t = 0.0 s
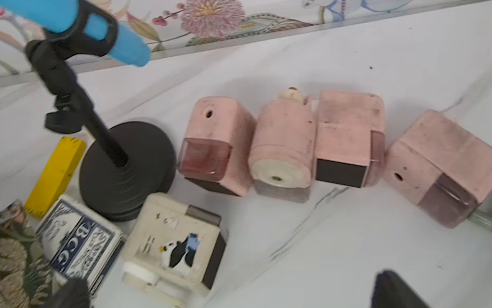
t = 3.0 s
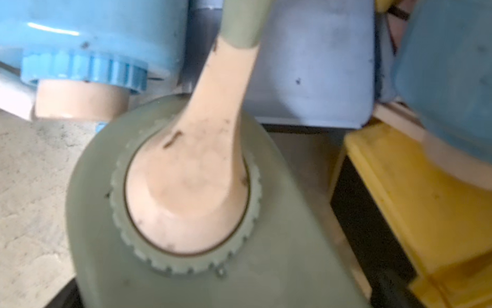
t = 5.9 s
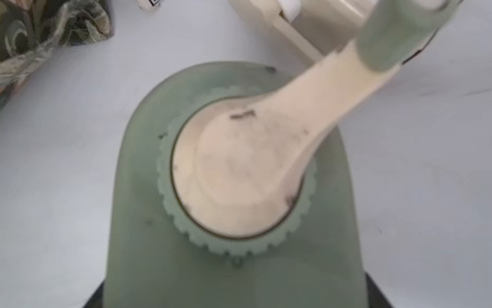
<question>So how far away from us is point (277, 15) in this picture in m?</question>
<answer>approximately 0.142 m</answer>
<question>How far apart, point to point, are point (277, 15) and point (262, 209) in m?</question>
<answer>approximately 0.096 m</answer>
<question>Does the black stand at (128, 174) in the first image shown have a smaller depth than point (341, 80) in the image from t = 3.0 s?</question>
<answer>no</answer>
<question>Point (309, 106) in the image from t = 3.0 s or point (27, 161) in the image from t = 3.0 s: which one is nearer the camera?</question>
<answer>point (309, 106) in the image from t = 3.0 s</answer>
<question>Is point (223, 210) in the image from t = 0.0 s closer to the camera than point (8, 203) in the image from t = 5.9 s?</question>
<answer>no</answer>
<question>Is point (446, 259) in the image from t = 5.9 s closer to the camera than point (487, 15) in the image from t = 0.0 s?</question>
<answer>yes</answer>
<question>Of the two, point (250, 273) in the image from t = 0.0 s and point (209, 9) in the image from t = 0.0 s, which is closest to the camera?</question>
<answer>point (250, 273) in the image from t = 0.0 s</answer>
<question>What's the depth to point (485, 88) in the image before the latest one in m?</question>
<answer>approximately 0.085 m</answer>
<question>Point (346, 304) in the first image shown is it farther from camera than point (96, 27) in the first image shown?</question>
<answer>yes</answer>
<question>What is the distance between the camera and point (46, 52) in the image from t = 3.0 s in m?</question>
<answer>approximately 0.082 m</answer>
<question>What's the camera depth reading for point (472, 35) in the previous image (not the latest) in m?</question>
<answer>approximately 0.085 m</answer>
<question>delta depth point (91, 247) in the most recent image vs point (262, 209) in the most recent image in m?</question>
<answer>approximately 0.088 m</answer>
